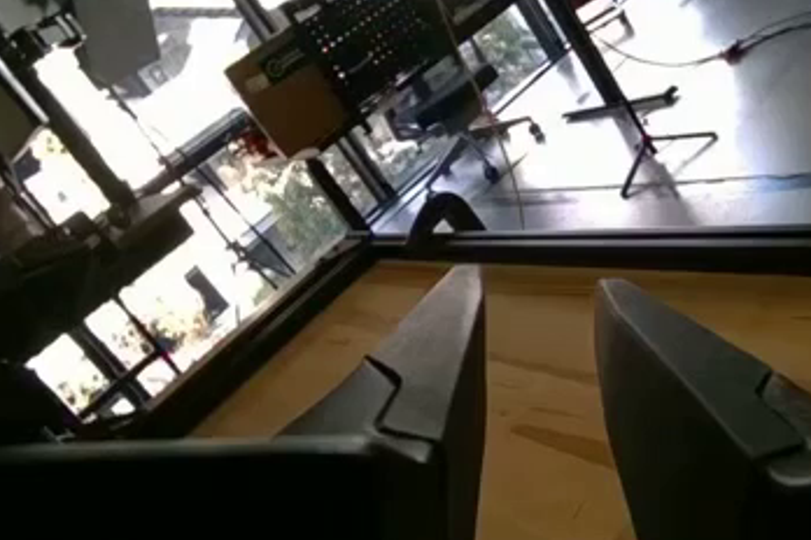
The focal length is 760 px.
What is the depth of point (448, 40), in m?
2.746
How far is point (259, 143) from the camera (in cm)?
283.1
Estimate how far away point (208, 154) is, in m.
3.564
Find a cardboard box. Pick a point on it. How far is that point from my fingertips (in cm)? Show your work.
Where the fingertips would meet: at (561, 303), depth ≈ 10.9 cm
Cardboard box: at (278, 80), depth ≈ 248.8 cm
Forward = object depth − fingertip depth = 248.8 − 10.9 = 237.9 cm
Right of the fingertips ≈ -70.0 cm
Down from the fingertips ≈ -32.9 cm
Total distance = √(forward² + right² + down²) = √(237.9² + (-70.0)² + (-32.9)²) = 250.2 cm
